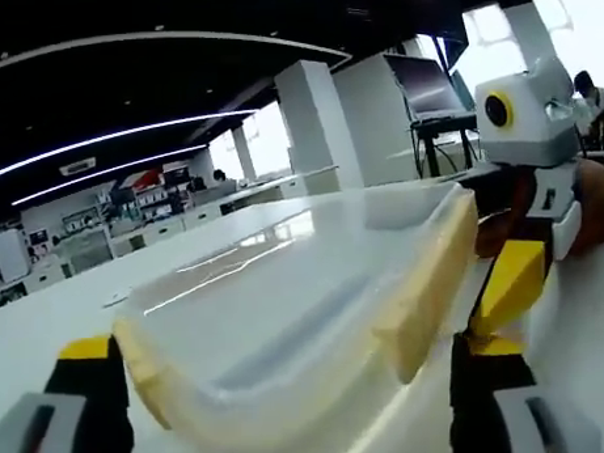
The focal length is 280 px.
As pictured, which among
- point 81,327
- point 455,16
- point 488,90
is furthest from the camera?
point 455,16

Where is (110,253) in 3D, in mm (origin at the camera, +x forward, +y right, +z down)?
(1838, -1534, 240)

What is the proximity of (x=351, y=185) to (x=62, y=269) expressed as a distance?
158.69 inches

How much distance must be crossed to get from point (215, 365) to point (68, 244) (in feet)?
7.55

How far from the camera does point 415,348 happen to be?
6.6 cm

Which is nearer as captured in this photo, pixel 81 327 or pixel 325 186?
pixel 81 327

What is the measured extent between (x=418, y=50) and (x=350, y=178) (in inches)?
101.07

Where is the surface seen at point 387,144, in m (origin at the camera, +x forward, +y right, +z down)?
(4.554, 1.511, -1.418)

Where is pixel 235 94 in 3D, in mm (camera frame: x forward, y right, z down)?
(4694, -1247, -2479)

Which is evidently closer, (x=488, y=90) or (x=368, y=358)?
(x=368, y=358)

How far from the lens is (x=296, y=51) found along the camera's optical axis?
3787 mm

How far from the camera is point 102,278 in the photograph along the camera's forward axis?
56.8 centimetres

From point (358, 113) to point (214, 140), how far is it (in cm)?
301.7

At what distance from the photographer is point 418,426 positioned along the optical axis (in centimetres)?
9.2

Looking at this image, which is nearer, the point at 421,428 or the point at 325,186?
the point at 421,428

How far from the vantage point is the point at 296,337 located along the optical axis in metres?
0.19

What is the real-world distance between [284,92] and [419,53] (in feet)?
8.05

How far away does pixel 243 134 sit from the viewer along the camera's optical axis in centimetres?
518.5

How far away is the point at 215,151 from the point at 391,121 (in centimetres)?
356.6

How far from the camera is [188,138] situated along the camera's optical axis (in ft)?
17.67

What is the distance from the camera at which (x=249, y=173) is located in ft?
17.21

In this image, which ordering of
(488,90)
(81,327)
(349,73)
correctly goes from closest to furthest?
(488,90) < (81,327) < (349,73)

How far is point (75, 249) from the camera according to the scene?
1655 mm
